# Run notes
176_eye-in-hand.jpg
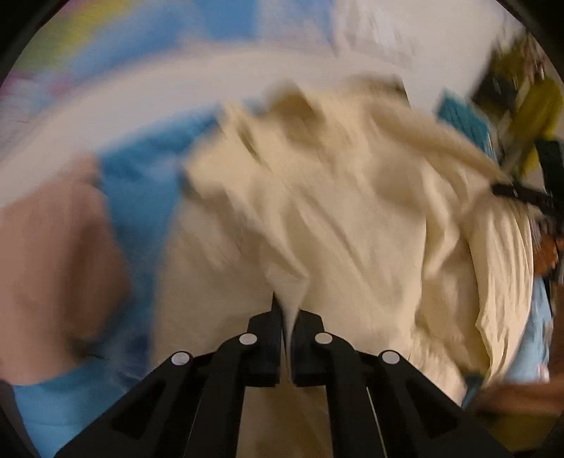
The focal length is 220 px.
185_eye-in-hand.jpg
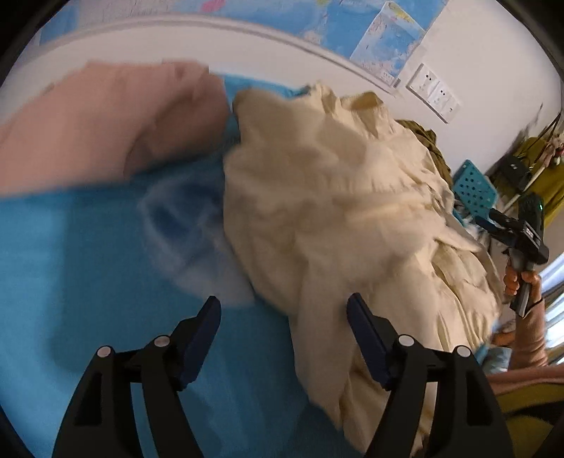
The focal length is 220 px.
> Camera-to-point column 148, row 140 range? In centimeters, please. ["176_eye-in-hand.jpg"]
22.4 cm
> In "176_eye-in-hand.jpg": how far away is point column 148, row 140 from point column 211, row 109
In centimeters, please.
9.7 cm
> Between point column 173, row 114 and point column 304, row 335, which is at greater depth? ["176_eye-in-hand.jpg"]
point column 173, row 114
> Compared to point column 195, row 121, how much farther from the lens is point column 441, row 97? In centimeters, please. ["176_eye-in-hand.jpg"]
21.5 cm
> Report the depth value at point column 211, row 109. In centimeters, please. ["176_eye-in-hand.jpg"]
24.8 cm
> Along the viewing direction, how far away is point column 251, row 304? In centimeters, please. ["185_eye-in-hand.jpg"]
14.6 cm
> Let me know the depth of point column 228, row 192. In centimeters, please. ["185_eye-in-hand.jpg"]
16.7 cm
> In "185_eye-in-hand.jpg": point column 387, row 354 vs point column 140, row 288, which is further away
point column 140, row 288
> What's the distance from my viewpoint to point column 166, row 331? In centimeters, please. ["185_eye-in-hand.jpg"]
11.4 cm
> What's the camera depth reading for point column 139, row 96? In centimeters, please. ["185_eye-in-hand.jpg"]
11.0 cm
